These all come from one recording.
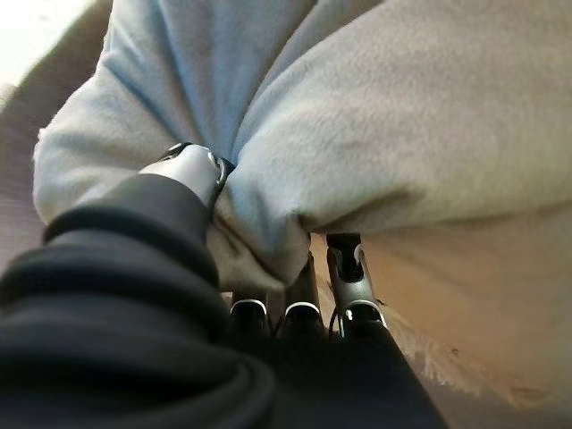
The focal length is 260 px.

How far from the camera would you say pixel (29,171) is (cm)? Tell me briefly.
Pixel (29,171) sits about 57.7 cm away.
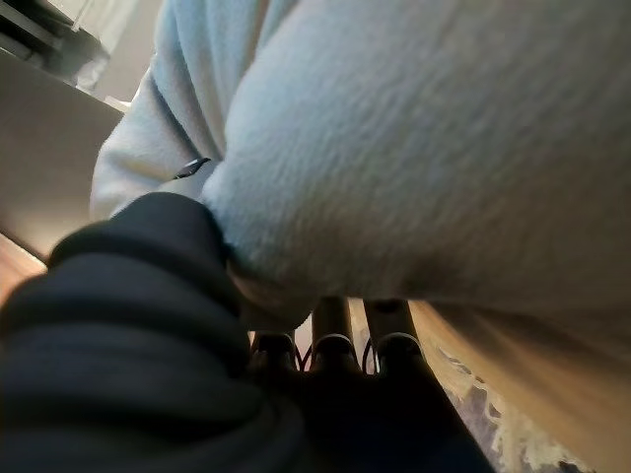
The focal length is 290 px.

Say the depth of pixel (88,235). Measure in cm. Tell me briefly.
Close to 5.2 cm.
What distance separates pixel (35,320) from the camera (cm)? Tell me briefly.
That's 4.4 cm.
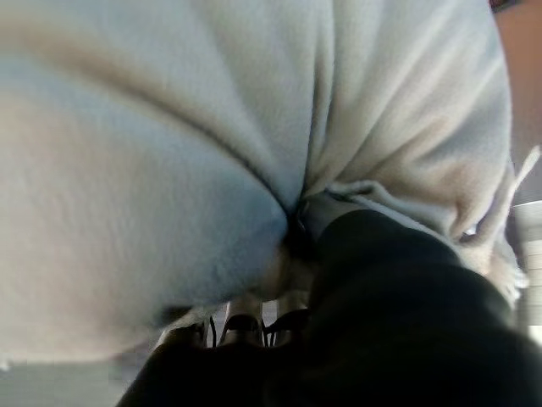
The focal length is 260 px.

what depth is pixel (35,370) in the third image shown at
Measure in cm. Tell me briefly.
Pixel (35,370) in the third image shown sits about 39.3 cm away.
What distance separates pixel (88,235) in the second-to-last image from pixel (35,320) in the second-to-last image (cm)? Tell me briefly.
Around 1.5 cm.
